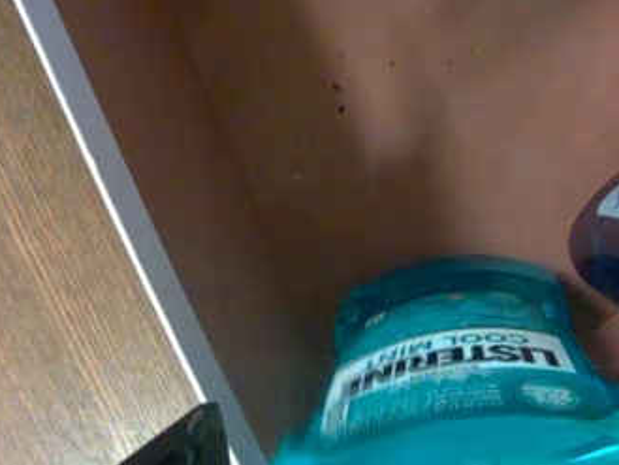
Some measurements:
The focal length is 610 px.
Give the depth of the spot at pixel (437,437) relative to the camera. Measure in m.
about 0.109 m
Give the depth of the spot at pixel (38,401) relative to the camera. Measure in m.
about 0.266 m
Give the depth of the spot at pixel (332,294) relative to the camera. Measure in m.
about 0.234 m
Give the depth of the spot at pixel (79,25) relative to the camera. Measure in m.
about 0.152 m
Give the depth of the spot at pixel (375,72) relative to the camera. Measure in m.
about 0.215 m
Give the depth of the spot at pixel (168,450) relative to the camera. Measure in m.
about 0.080 m
